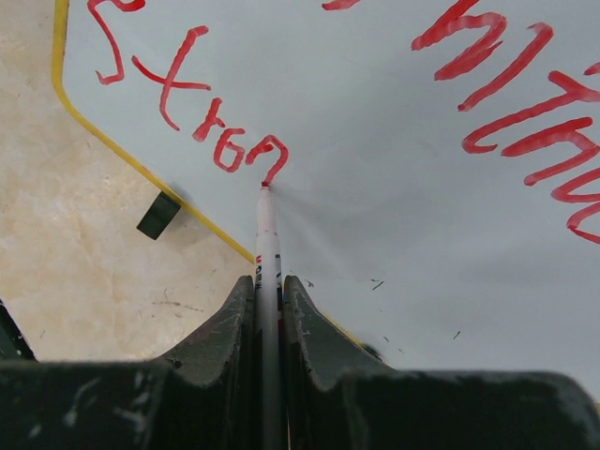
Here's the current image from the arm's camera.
Query: The point at (360, 293) is it farther from camera than the point at (361, 376)? Answer yes or no.
Result: Yes
Query: The point at (592, 333) is it farther from camera than the point at (584, 171)? Answer yes or no.
Result: Yes
Query: The point at (173, 110) is it farther from camera than the point at (167, 284)? Answer yes or no.
Result: No
Query: How far is the point at (361, 376) away from the point at (47, 171)? Use inches. Digits only.
Result: 10.1
Query: Camera distance of the point at (47, 171)? Use inches. Digits only.
Result: 9.2
Query: Based on this photo, what's the distance between the point at (167, 284) and the point at (584, 171)? Use inches. Digits only.
Result: 8.6
